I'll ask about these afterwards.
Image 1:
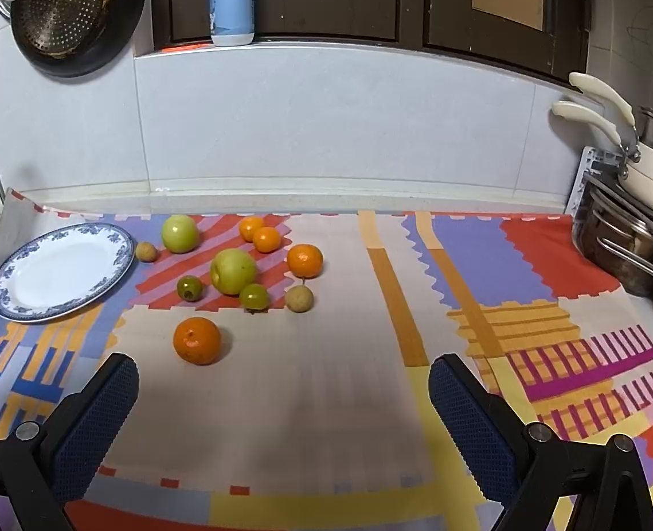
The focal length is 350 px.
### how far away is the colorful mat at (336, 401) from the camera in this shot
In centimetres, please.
~27.1 centimeters

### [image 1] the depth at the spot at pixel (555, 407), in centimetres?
~26.2 centimeters

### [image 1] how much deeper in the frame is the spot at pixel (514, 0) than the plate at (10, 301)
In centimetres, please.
~10.1 centimeters

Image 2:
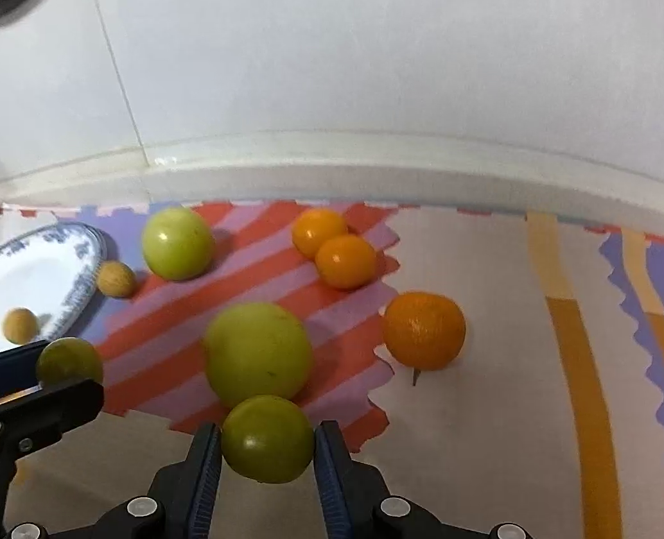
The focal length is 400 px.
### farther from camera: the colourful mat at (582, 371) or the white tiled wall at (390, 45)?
The white tiled wall

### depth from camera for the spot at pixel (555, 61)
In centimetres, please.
~21.0 centimeters

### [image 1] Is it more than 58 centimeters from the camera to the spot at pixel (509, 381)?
Nope

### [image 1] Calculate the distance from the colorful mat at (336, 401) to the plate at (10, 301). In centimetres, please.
~39.3 centimeters

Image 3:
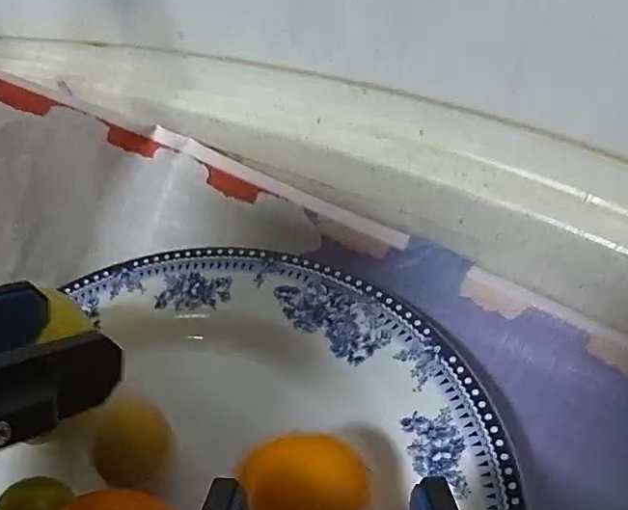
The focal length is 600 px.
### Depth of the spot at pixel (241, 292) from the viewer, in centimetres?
~20.7 centimeters

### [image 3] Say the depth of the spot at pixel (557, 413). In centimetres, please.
~15.8 centimeters

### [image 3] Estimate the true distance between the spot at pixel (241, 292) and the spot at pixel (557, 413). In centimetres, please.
~11.3 centimeters

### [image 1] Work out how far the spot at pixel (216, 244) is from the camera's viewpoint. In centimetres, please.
~44.5 centimeters

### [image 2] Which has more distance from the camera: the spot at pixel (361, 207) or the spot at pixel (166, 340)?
The spot at pixel (361, 207)

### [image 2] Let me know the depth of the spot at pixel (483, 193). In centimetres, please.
~27.1 centimeters

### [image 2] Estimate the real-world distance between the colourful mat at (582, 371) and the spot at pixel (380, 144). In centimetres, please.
~19.9 centimeters

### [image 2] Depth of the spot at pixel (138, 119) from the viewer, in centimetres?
~28.6 centimeters

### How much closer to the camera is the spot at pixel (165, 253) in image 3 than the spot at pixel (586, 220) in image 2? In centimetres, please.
3.6 centimeters

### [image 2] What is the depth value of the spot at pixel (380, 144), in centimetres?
~27.7 centimeters

